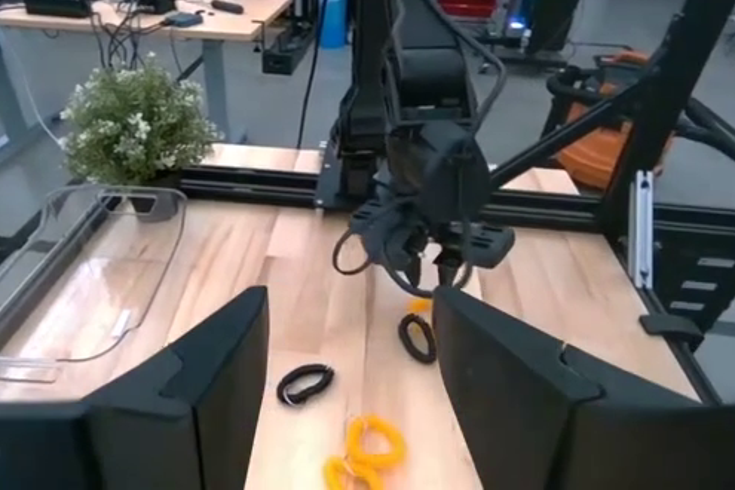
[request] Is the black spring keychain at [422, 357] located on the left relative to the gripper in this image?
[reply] No
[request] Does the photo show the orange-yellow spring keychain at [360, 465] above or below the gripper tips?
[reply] Below
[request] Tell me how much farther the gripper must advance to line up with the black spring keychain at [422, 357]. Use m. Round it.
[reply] Roughly 0.33 meters
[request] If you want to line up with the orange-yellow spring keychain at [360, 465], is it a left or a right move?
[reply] Right
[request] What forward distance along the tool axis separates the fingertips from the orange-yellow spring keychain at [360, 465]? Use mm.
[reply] Roughly 221 millimeters
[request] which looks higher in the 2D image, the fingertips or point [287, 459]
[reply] The fingertips
